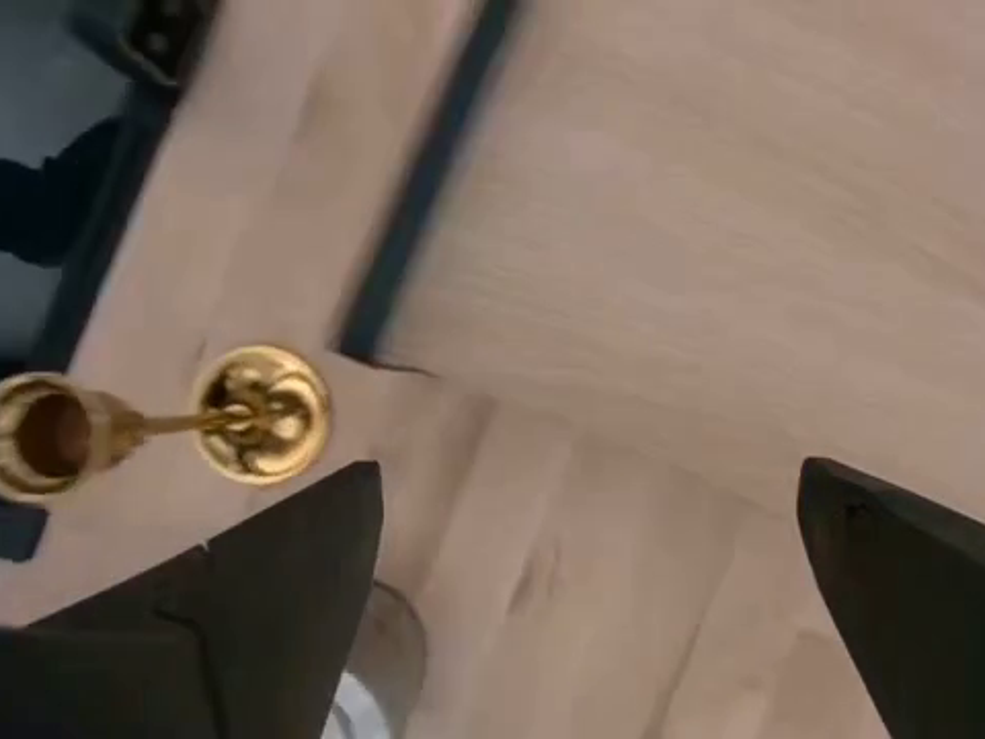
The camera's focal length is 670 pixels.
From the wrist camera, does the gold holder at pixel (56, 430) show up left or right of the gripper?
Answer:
left
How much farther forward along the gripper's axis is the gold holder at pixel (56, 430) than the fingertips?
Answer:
6.1 cm
